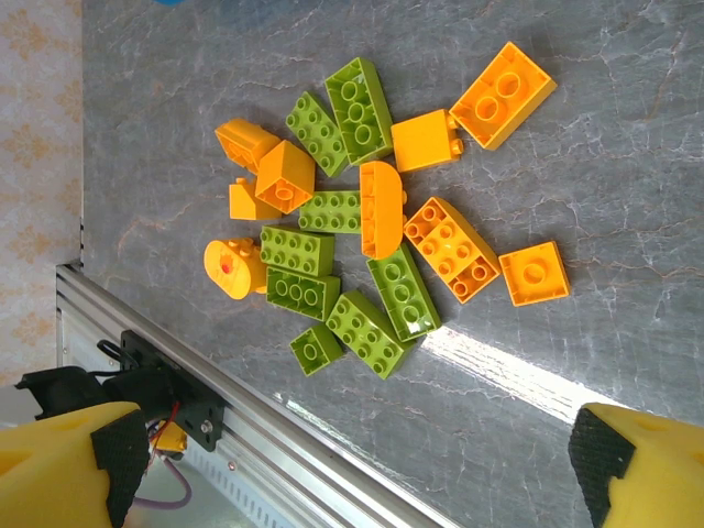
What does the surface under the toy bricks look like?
It is a dark grey surface with a stone-like, veined pattern.
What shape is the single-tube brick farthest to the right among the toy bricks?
It is roughly square.
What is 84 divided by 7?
It is 12.
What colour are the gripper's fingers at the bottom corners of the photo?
They are yellow with black pads on the inner sides.
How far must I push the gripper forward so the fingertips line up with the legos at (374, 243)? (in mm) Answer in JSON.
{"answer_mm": 190}
